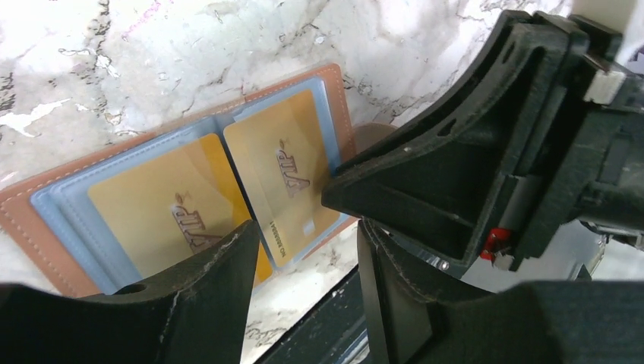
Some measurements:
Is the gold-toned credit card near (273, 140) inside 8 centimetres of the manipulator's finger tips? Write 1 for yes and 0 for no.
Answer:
1
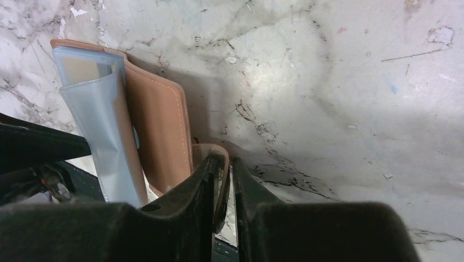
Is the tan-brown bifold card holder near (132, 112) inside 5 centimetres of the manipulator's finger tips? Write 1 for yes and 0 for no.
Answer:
0
